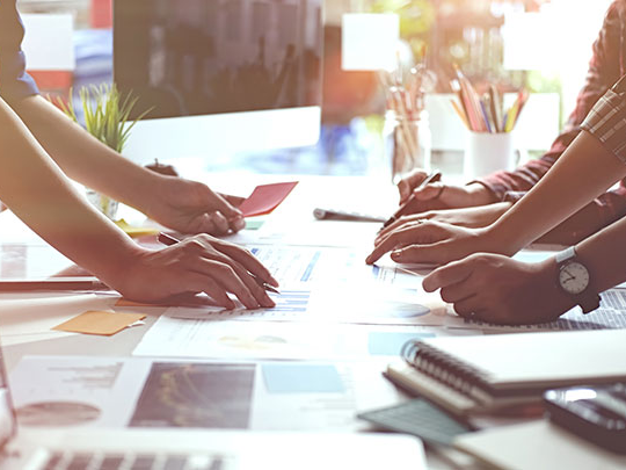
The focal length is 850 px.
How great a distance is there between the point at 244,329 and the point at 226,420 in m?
0.24

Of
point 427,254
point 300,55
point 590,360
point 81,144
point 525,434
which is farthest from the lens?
point 300,55

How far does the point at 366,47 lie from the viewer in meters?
2.20

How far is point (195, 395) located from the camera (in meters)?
0.66

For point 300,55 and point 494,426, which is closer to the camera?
point 494,426

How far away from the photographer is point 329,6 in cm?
403

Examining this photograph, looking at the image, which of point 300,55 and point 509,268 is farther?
point 300,55

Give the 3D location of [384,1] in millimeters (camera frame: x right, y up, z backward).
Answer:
(316, 1034, -3781)

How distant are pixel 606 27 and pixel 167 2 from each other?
2.62ft

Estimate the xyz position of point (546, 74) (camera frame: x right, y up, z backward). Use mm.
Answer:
(995, 681, -3624)

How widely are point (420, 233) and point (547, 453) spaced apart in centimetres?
66

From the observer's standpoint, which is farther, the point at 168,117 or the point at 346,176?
the point at 346,176

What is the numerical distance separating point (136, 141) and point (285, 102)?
414 mm

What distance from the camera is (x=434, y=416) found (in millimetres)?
607

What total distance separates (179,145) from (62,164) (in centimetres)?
27

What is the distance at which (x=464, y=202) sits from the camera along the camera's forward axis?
1.44m

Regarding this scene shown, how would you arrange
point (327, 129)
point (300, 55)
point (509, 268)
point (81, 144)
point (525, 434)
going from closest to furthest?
1. point (525, 434)
2. point (509, 268)
3. point (81, 144)
4. point (300, 55)
5. point (327, 129)

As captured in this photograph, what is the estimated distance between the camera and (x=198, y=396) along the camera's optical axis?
2.14 ft

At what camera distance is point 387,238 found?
46.1 inches

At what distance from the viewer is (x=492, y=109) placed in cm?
187

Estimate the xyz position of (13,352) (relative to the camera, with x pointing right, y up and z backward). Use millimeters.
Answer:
(-269, -105, -766)

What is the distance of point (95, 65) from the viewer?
4230mm

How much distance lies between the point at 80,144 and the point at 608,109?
81 cm
